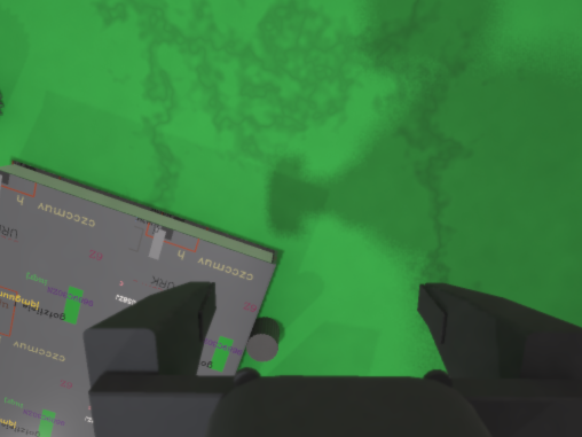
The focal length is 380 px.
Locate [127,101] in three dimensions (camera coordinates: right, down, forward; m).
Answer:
(-0.092, -0.066, 0.214)

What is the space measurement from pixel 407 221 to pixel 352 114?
7.1 centimetres

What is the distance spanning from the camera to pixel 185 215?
231mm

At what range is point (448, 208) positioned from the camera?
228 millimetres

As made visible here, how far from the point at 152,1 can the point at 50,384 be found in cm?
23.7

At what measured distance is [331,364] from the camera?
0.257 meters

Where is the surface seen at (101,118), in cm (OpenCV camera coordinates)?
(-10.9, -5.7, 21.7)

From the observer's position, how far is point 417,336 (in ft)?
0.821

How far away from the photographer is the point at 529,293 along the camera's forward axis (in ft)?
0.791

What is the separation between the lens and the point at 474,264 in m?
0.237

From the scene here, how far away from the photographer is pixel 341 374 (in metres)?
0.259

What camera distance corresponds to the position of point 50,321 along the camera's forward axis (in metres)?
0.226

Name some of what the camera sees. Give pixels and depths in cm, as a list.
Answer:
- book (33, 346): 23.1 cm
- cap (264, 340): 23.0 cm
